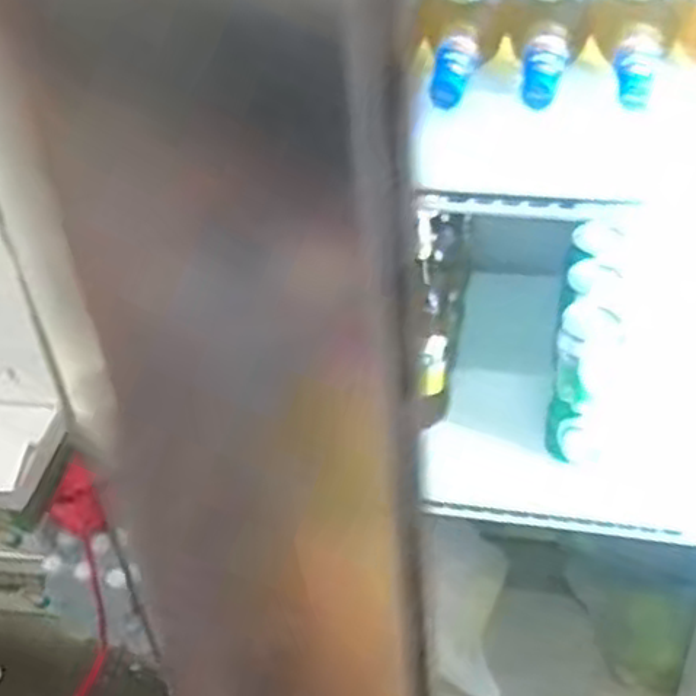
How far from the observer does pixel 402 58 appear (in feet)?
0.348

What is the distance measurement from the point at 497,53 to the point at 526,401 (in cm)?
42.8

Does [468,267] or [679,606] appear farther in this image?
[468,267]

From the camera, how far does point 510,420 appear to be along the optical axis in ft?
3.818

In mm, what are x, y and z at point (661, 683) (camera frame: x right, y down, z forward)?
(361, 386, 1138)

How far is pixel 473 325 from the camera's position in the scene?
1185 millimetres

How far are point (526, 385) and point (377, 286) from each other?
1.046 meters

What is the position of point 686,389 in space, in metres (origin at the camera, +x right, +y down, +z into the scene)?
(0.315, 0.039, 0.924)

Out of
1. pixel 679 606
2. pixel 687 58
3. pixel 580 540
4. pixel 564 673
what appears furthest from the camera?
pixel 564 673

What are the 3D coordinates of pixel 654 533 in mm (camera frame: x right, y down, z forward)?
(287, 174, 927)

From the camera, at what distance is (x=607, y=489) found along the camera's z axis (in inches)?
37.37

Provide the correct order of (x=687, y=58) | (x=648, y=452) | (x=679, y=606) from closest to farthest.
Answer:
(x=687, y=58), (x=648, y=452), (x=679, y=606)

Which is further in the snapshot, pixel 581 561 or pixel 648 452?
pixel 581 561

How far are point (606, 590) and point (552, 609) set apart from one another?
21.0 cm

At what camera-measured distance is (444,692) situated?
1165mm

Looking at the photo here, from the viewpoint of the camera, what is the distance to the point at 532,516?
957mm

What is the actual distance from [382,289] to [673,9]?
2.636 feet

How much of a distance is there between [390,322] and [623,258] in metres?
0.874

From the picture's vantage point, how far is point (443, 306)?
0.979m

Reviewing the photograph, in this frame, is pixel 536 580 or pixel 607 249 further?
pixel 536 580

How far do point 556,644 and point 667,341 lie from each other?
592 millimetres

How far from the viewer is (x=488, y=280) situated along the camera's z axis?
1177 millimetres

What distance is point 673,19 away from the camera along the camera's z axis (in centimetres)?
83.0
